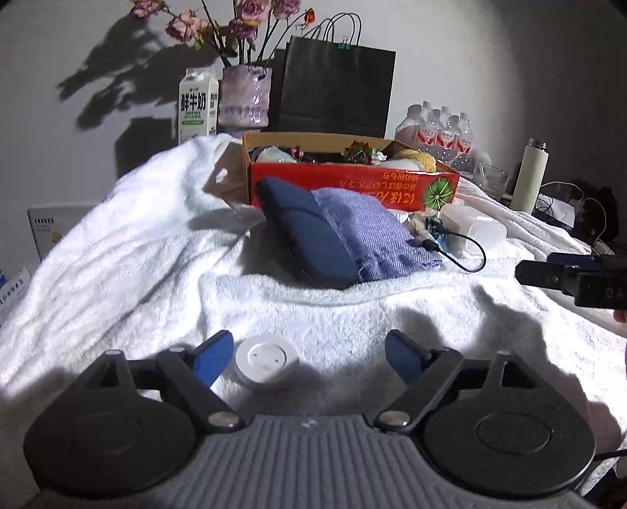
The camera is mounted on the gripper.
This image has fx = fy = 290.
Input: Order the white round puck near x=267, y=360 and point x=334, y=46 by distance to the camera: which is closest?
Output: The white round puck near x=267, y=360
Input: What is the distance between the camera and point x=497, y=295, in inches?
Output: 10.2 in
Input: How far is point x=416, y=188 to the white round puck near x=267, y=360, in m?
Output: 0.339 m
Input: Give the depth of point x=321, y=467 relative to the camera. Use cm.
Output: 4.5 cm
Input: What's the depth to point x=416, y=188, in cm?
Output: 40.2 cm
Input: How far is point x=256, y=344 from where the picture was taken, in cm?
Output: 18.3 cm
